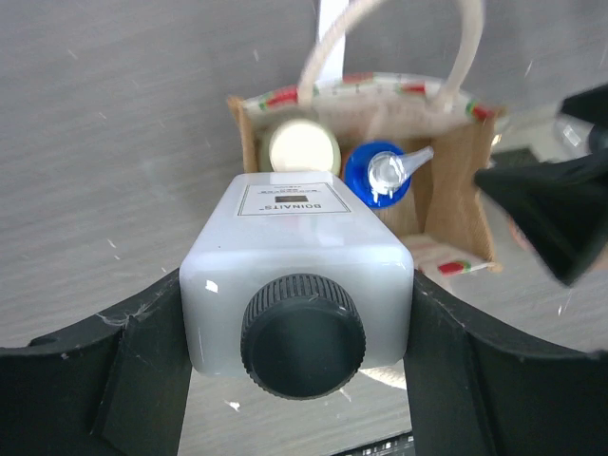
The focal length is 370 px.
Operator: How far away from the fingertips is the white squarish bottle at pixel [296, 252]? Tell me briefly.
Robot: Roughly 40 mm.
